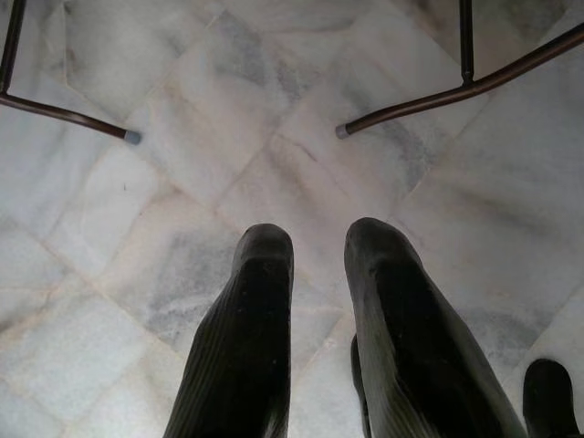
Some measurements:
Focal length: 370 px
Q: Next: point (349, 414) or point (216, 28), which is closer to the camera?
A: point (349, 414)
Q: What's the distance from my viewpoint to point (288, 49)? In inches, please. Just the number.
A: 30.7
Q: Give me the direct distance from point (288, 49) to point (349, 414). In inches, please. Just the number.
A: 28.0
Q: depth of point (36, 160)
In inches, please. Just the number.
A: 31.1
Q: Measure how far point (202, 39) and point (238, 175) are from each other. In inches, please. Just the number.
A: 12.9
